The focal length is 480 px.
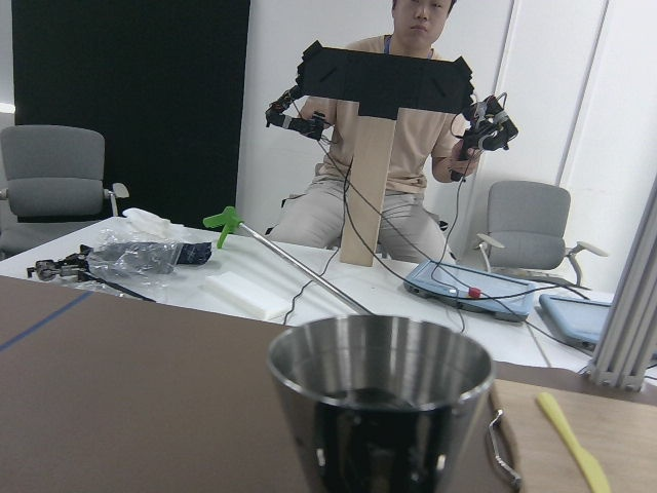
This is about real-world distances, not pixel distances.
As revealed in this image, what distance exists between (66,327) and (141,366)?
0.483 feet

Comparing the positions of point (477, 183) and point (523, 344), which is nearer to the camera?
point (523, 344)

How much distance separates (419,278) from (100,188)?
1870 mm

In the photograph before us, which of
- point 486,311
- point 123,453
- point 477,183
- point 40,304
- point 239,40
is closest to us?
point 123,453

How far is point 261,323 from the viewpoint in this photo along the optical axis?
72.7 centimetres

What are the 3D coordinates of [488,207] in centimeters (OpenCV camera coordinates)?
(79.0, -20.5, 237.2)

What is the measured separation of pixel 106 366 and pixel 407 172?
4.369 ft

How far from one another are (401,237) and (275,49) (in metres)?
1.359

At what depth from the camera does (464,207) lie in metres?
2.560

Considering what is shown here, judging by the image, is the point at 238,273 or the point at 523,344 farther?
the point at 238,273

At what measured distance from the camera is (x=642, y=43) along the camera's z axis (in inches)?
88.59

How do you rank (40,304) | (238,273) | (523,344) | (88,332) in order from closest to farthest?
1. (88,332)
2. (40,304)
3. (523,344)
4. (238,273)

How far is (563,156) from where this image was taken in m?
2.438

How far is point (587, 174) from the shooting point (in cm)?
245.4

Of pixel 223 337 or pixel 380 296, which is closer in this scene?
pixel 223 337

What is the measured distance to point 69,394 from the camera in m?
0.520

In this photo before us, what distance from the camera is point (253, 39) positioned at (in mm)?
2387

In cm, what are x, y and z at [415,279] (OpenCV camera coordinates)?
(21.3, 7.6, 118.1)

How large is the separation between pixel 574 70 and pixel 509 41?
349 millimetres

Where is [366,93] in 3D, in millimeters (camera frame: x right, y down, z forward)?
(94, -386, 1187)

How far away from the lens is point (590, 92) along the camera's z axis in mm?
2330

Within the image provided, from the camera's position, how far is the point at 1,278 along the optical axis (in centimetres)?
76.2

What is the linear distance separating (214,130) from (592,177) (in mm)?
1958
